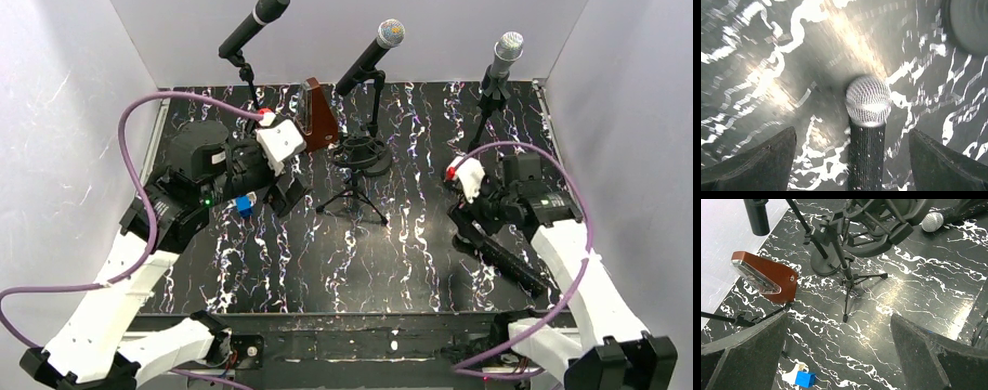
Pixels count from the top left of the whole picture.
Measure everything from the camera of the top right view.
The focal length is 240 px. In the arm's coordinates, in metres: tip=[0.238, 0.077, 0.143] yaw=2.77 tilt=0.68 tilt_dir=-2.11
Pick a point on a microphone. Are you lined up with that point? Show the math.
Microphone: at (865, 166)
Spot straight below the gripper: (836, 97)
Gap right in the picture ~ 0.030 m
Gap up in the picture ~ -0.073 m
Picture right, in the arm's axes = (cos(yaw), sin(yaw)) = (cos(2.77), sin(2.77)) = (-0.932, 0.363)
Picture up, in the arm's axes = (-sin(yaw), cos(yaw)) = (-0.363, -0.932)
Move = gap right * picture right + gap up * picture up = 0.030 * (-0.932, 0.363) + (-0.073) * (-0.363, -0.932) = (-0.001, 0.079) m
Goal = tip + move = (0.238, 0.077) + (-0.001, 0.079) = (0.237, 0.156) m
Length of the move = sqrt((-0.001)**2 + 0.079**2) = 0.079 m
Lined up (within 0.02 m)? 0.079 >= 0.02, so no
